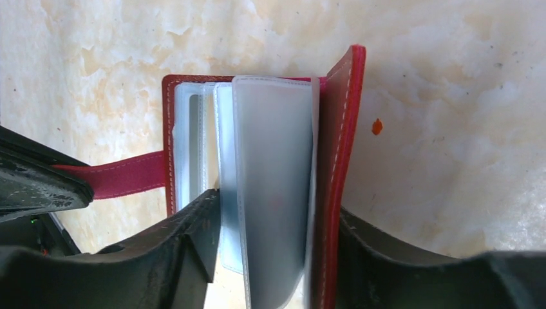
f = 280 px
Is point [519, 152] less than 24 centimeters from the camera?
yes
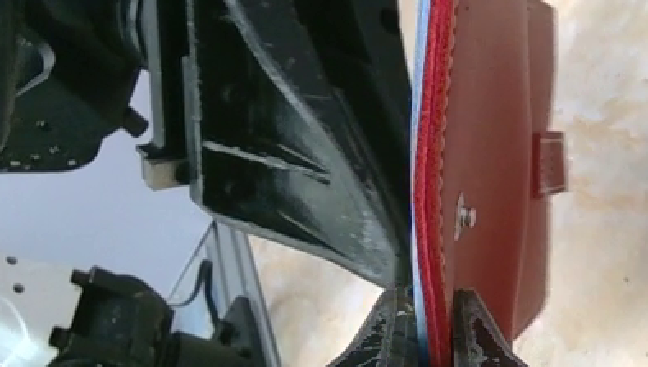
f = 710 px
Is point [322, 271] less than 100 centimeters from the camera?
yes
